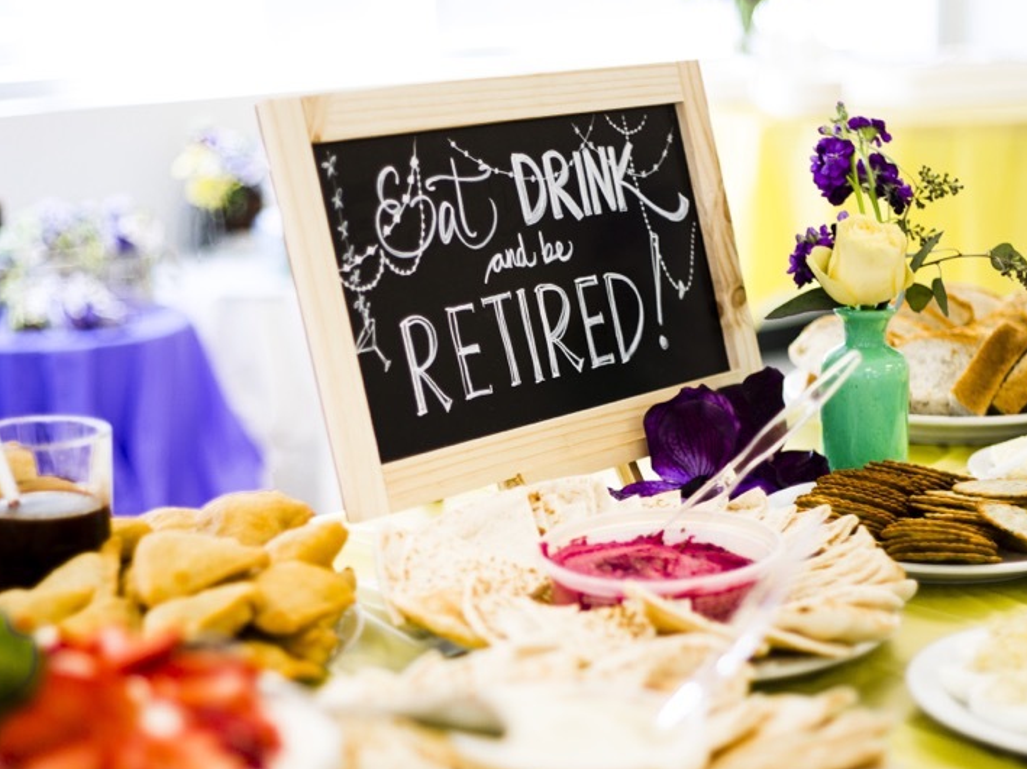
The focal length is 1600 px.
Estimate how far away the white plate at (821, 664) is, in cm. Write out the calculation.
Edge pixels: (751, 664), (878, 648)
Physical size ≈ 8.6 cm
Size in pixels = √((878 − 751)² + (664 − 648)²) = 128 px
Depth = focal length × physical size / size in pixels = 1600 × 8.6 / 128 = 107.5 cm
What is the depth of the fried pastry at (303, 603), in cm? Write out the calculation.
Edge pixels: (253, 598), (354, 598)
Physical size ≈ 6.8 cm
Size in pixels = 354 − 253 = 101 px
Depth = focal length × physical size / size in pixels = 1600 × 6.8 / 101 = 107.7 cm
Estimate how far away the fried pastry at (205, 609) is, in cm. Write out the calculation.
Edge pixels: (143, 626), (254, 605)
Physical size ≈ 7.3 cm
Size in pixels = √((254 − 143)² + (626 − 605)²) = 113 px
Depth = focal length × physical size / size in pixels = 1600 × 7.3 / 113 = 103.4 cm
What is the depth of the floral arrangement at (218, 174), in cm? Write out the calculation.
Edge pixels: (218, 129), (218, 229)
Physical size ≈ 29.3 cm
Size in pixels = 229 − 129 = 100 px
Depth = focal length × physical size / size in pixels = 1600 × 29.3 / 100 = 468.8 cm
